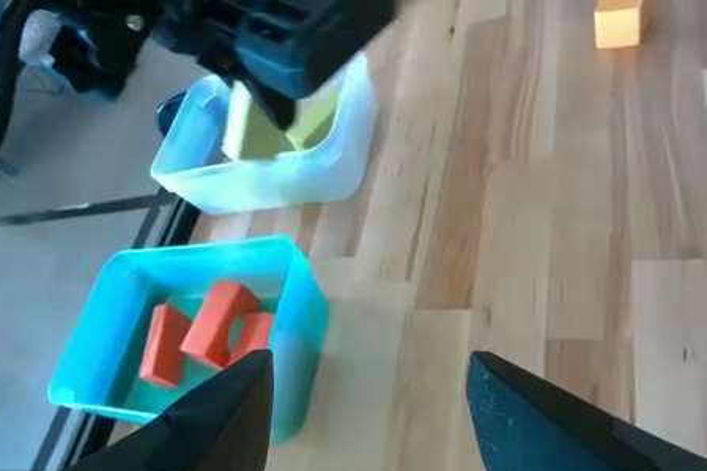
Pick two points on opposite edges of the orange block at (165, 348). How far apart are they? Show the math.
Physical size: about 6.2 cm
Endpoints: (158, 384), (174, 307)
Size in pixels = sqrt((174 - 158)^2 + (384 - 307)^2) = 79 px
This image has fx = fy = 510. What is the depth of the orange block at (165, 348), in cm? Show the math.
Depth = focal length * physical size / size in pixels = 510 * 6.2 / 79 = 40.0 cm
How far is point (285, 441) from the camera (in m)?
0.330
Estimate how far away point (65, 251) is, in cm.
238.6
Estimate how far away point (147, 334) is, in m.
0.430
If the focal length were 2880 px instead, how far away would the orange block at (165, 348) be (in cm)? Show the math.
Depth = focal length * physical size / size in pixels = 2880 * 6.2 / 79 = 226.0 cm
